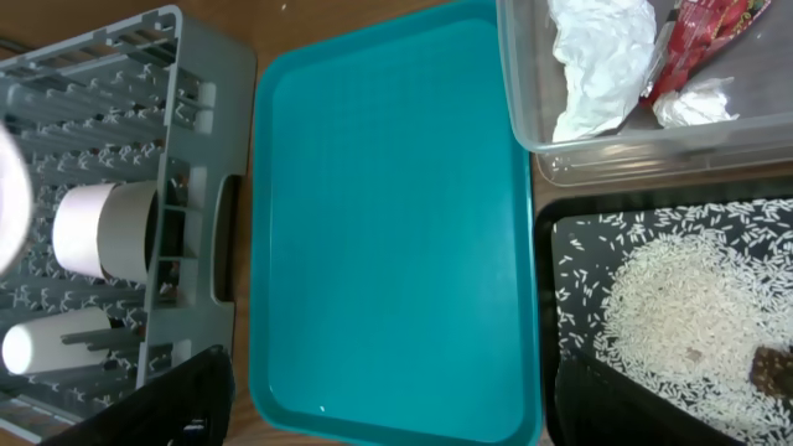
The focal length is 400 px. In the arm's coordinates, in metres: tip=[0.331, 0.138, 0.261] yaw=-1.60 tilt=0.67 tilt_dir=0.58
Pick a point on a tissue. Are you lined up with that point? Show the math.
Tissue: at (604, 45)
Going straight down, the gripper lands at: (525, 295)
Error right in the image ≈ 0.066 m
Error up in the image ≈ 0.189 m
Image right, in the arm's axes = (cos(yaw), sin(yaw)) = (cos(-1.60), sin(-1.60)) = (-0.029, -1.000)
Image up, in the arm's axes = (-sin(yaw), cos(yaw)) = (1.000, -0.029)
Move = error right · image right + error up · image up = 0.066 · (-0.029, -1.000) + 0.189 · (1.000, -0.029) = (0.187, -0.071) m
Target = tip + move = (0.331, 0.138) + (0.187, -0.071) = (0.518, 0.067) m
Length of the move = √(0.187² + (-0.071)²) = 0.200 m
Lined up (within 0.02 m)? 0.200 ≥ 0.02, so no
